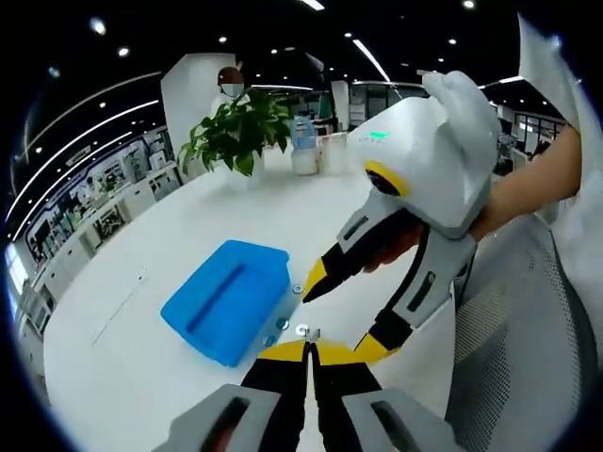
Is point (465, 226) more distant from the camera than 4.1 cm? yes
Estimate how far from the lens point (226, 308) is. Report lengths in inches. 10.1 in
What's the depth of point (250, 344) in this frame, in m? 0.214 m
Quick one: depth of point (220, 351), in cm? 16.6 cm
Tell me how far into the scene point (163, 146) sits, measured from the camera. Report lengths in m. 3.188 m
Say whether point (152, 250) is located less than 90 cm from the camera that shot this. yes
